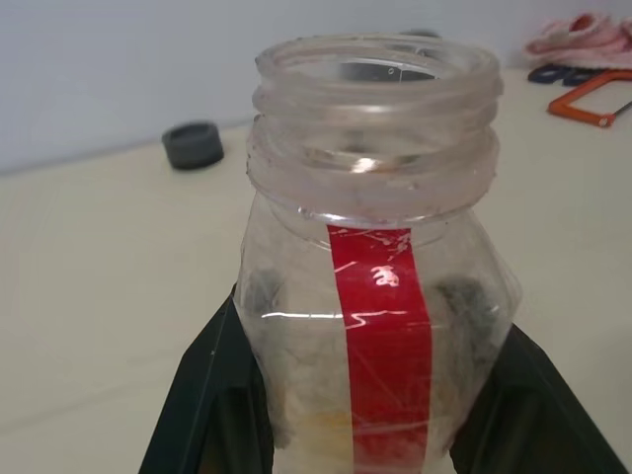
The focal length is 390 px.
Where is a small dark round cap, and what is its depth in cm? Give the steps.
Position in the image: (192, 143)
Edge pixels: (167, 152), (219, 139)
Size in pixels = √((219 - 167)² + (152 - 139)²) = 54 px
Physical size ≈ 5.8 cm
Depth = focal length × physical size / size in pixels = 390 × 5.8 / 54 = 41.9 cm
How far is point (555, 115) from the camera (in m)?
0.427
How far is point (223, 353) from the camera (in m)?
0.065
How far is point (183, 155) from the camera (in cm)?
41.5
